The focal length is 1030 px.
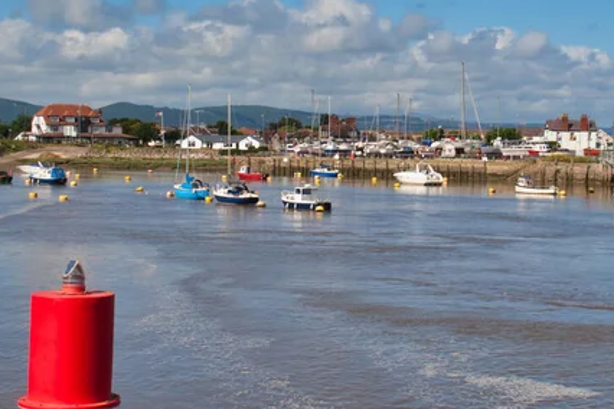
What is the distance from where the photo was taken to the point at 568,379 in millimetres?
18285

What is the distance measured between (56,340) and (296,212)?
57211 mm

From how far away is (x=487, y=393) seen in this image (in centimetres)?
1714

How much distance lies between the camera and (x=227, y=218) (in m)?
58.2

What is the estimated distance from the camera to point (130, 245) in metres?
41.5

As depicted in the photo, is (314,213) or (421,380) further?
(314,213)

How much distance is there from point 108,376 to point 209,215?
54524mm

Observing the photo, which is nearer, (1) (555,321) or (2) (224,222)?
(1) (555,321)

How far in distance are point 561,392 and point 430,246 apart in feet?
85.8

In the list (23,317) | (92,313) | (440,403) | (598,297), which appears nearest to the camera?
(92,313)

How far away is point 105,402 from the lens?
5.87 m

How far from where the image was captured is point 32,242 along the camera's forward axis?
42.0 metres

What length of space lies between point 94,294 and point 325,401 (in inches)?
434

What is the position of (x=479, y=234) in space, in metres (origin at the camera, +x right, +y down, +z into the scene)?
(8.50, 1.46, 50.62)

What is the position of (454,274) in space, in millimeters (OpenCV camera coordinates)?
(4883, 2311, 33905)

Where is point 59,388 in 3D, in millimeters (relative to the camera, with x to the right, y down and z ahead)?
(-1386, 1031, 5796)

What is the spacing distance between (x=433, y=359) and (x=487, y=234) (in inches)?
1248

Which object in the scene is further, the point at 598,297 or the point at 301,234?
the point at 301,234

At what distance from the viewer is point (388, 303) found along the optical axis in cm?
2703

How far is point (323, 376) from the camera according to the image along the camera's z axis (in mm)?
18046

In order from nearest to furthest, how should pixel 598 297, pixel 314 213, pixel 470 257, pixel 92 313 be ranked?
pixel 92 313
pixel 598 297
pixel 470 257
pixel 314 213

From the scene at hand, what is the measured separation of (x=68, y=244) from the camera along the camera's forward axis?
137ft

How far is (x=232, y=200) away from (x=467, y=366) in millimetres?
49336
